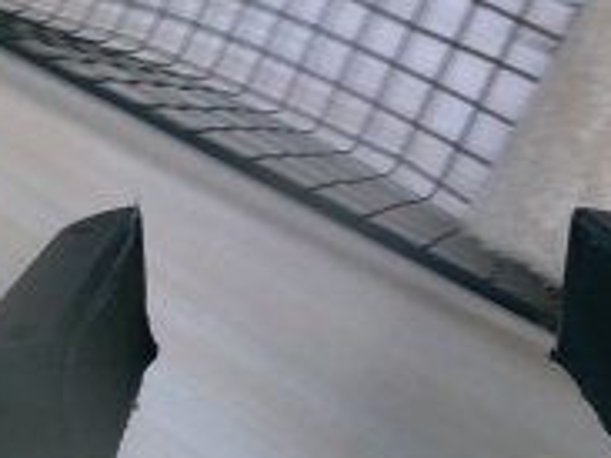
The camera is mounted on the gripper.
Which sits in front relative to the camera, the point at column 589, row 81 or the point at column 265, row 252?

The point at column 589, row 81

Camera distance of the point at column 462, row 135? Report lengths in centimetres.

20.6 cm

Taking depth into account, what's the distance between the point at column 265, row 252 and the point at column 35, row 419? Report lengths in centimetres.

15.6 cm

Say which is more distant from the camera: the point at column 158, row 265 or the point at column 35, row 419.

The point at column 158, row 265

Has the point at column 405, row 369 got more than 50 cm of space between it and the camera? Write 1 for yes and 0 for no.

0

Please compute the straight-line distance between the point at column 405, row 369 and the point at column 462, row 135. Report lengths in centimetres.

6.9 cm

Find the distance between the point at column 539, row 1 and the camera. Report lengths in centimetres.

19.9 cm

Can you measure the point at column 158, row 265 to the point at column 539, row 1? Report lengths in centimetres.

13.9 cm

